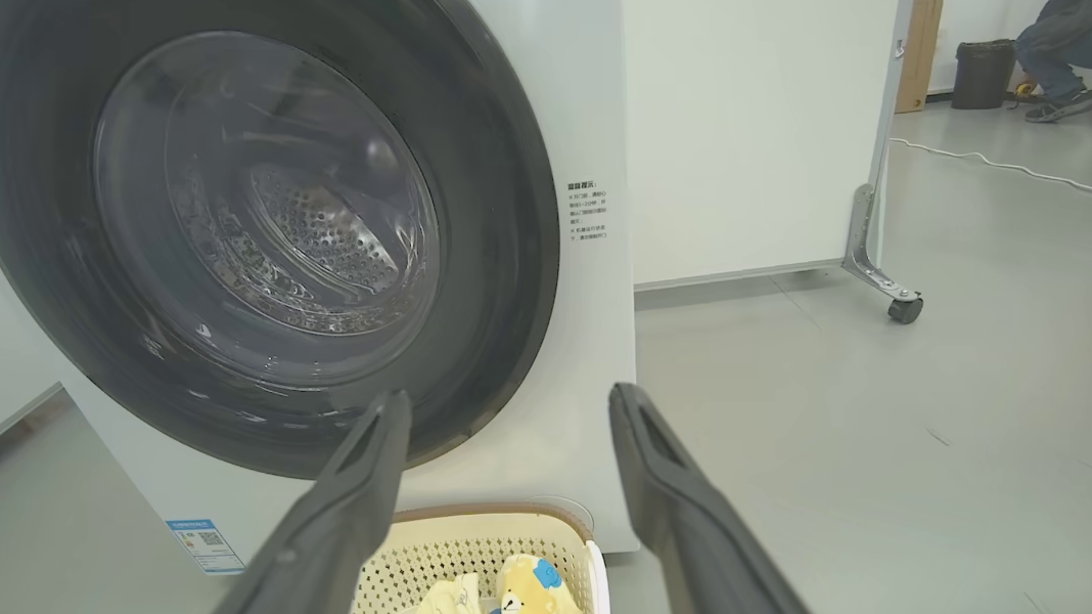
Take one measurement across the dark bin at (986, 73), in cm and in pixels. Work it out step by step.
True size ≈ 23.6 cm
Edges: (957, 71), (1010, 76)
Size in pixels = √((1010 - 957)² + (76 - 71)²) = 53 px
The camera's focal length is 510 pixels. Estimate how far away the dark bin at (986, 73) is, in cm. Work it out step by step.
Depth = focal length × true size / size in pixels = 510 × 23.6 / 53 = 227.1 cm
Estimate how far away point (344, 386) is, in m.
0.492
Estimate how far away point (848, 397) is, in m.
0.837
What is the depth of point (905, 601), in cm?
53.9
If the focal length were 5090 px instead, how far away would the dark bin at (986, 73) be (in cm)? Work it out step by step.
Depth = focal length × true size / size in pixels = 5090 × 23.6 / 53 = 2266.5 cm
